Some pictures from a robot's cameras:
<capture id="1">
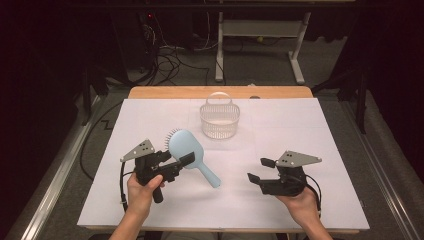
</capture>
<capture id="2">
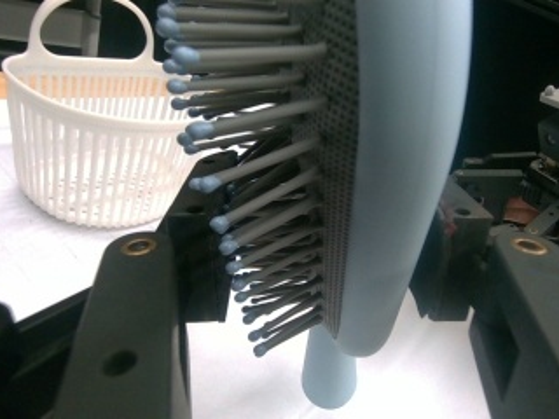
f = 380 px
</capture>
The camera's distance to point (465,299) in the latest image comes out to 0.09 m.
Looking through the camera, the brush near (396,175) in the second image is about 0.06 m away.
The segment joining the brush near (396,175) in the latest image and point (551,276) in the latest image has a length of 0.03 m.
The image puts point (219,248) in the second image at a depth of 0.08 m.
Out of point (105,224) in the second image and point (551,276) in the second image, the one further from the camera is point (105,224) in the second image.
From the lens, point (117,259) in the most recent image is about 0.07 m away.
